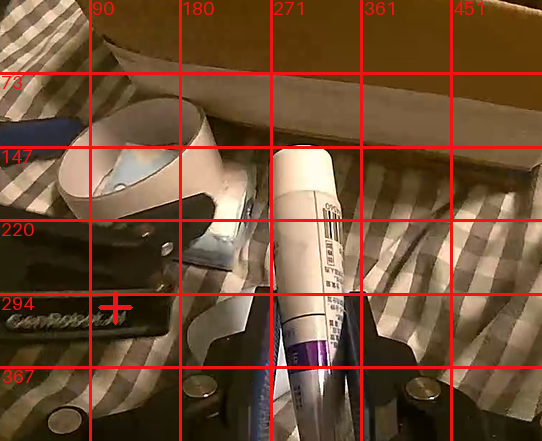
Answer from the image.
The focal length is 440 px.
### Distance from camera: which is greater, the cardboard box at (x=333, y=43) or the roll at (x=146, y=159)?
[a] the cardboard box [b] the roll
b

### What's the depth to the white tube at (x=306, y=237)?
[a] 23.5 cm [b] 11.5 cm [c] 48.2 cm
b

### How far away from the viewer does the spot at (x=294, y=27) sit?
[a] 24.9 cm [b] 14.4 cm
b

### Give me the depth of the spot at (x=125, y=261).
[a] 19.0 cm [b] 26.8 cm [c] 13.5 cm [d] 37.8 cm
c

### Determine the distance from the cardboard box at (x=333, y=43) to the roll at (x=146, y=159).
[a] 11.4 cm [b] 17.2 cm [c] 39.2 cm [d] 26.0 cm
a

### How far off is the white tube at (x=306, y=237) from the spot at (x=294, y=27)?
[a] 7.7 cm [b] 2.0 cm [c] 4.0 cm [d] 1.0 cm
a

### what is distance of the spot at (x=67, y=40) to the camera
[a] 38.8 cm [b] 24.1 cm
b

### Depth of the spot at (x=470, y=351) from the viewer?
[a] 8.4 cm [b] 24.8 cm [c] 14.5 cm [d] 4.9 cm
c

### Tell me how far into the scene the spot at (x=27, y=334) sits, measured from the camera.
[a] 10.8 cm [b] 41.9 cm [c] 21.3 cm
a

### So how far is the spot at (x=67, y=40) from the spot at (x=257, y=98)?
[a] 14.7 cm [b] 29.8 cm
a

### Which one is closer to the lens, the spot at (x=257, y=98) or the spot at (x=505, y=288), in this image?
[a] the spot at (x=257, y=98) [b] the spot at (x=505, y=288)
b

